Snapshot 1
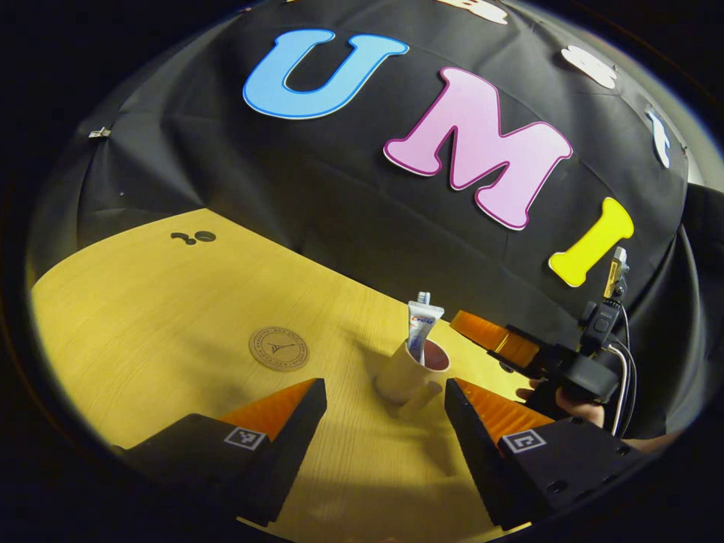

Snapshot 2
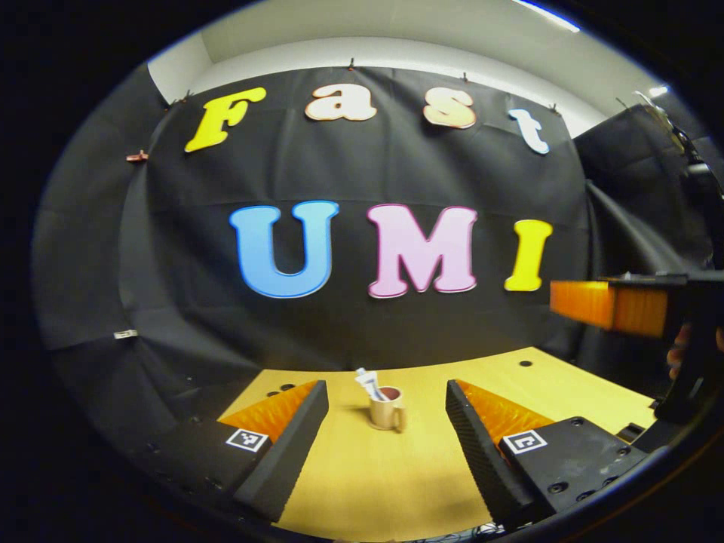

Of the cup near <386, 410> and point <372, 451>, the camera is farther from the cup near <386, 410>.
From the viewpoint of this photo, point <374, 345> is 78.9cm away.
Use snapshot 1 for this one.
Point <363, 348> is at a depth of 40.3cm.
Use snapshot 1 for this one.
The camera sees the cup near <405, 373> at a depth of 29.8cm.
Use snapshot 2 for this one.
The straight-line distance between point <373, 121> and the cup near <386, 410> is 98.4cm.
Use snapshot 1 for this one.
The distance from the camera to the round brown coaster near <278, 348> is 32.8cm.
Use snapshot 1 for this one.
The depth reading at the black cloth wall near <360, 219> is 53.1cm.
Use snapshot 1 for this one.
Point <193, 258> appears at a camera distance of 40.0cm.
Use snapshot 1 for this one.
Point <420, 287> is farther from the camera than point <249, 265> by 12.3cm.
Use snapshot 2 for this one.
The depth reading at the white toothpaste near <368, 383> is 47.9cm.
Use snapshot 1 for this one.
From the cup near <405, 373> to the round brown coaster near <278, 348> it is 18.7cm.
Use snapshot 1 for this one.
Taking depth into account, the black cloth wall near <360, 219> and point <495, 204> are 30.3cm apart.
